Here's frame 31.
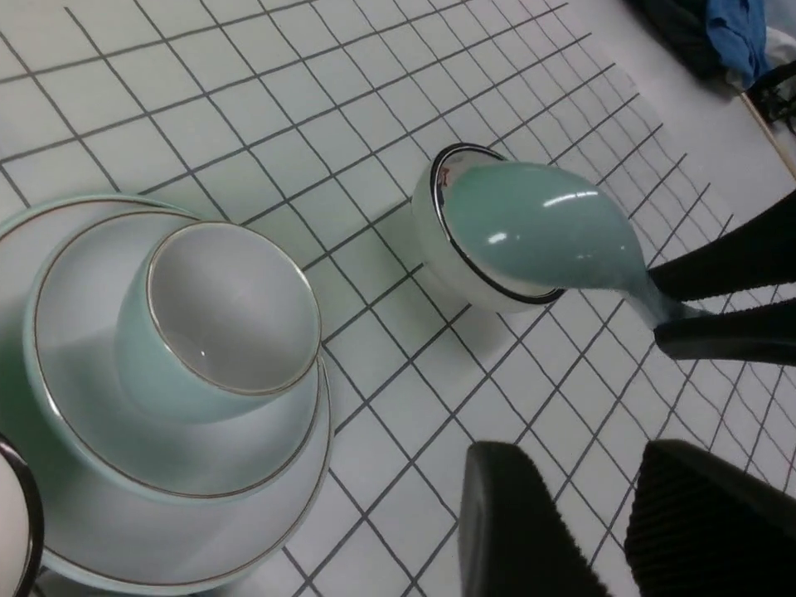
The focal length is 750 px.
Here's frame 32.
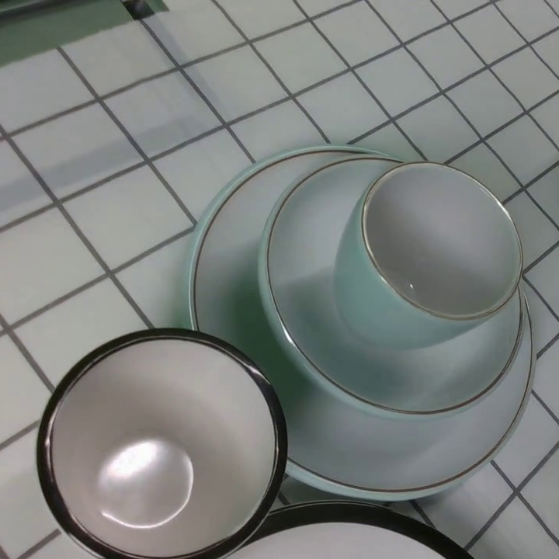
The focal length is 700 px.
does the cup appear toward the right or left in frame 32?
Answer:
Right.
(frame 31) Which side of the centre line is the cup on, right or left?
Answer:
Left.
